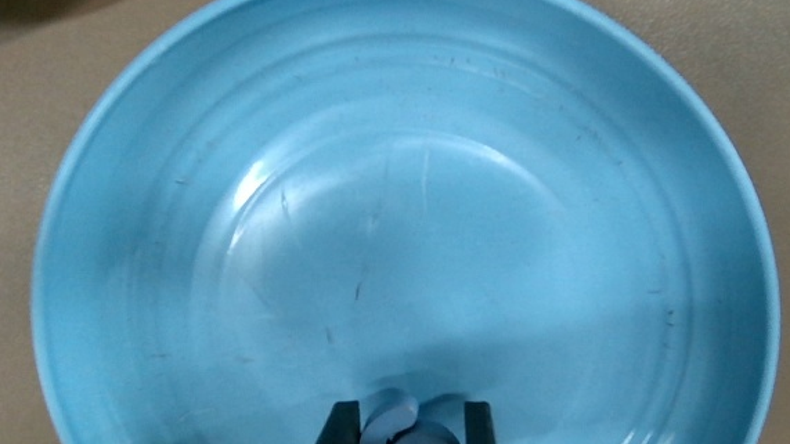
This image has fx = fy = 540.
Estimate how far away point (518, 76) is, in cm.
14.3
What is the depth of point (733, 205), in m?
0.136
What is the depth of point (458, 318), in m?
0.161
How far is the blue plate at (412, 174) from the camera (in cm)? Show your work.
True size ≈ 18.7 cm
Edge pixels: (40, 232), (769, 246)
Size in the image = √((769 − 40)² + (246 − 232)²) = 729 px
Distance from the camera = focal length × true size ÷ size in the image = 540 × 18.7 ÷ 729 = 13.9 cm
